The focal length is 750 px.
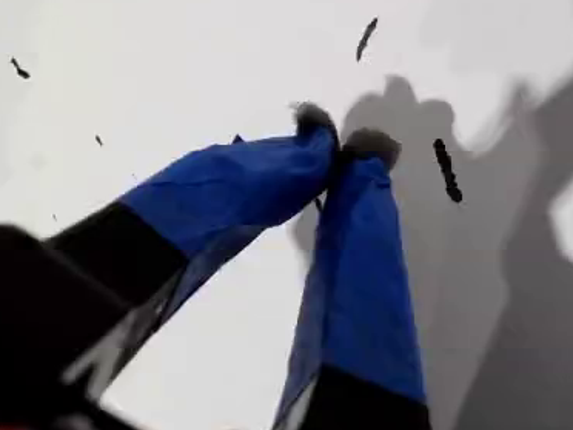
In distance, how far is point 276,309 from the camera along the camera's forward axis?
18.7 cm

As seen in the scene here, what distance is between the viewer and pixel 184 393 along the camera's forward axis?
20.5 centimetres

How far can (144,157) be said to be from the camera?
0.665 ft

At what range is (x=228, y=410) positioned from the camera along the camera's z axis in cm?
19.8

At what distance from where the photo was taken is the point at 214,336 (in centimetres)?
19.7

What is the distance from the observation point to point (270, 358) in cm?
19.0

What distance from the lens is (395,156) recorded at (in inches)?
6.44

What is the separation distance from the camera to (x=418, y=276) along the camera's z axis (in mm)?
166

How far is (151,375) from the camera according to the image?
0.210 m
